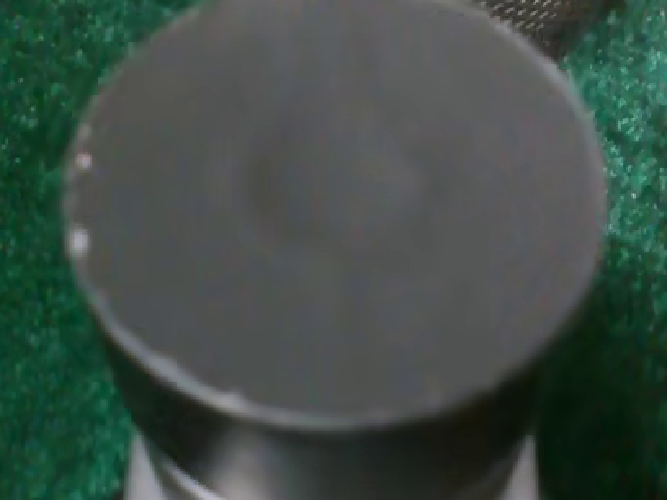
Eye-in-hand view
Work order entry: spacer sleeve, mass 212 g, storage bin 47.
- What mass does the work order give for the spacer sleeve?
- The work order gives a mass of 212 g for the spacer sleeve.
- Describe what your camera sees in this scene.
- A dark grey, cylinder-like object with a flat top fills most of the view and looks blurry up close. It is seen against a speckled background, and part of something dark with a mesh-like texture shows at the upper right.
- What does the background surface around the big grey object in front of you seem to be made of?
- Carpet or felt-like fabric
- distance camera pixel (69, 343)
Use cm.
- About 20.5 cm.
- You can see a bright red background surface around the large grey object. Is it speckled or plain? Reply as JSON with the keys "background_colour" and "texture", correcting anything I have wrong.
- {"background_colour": "green, not red", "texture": "speckled"}
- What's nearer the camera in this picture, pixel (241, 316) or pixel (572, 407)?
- Pixel (241, 316).
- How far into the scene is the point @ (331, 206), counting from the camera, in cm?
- About 7.1 cm.
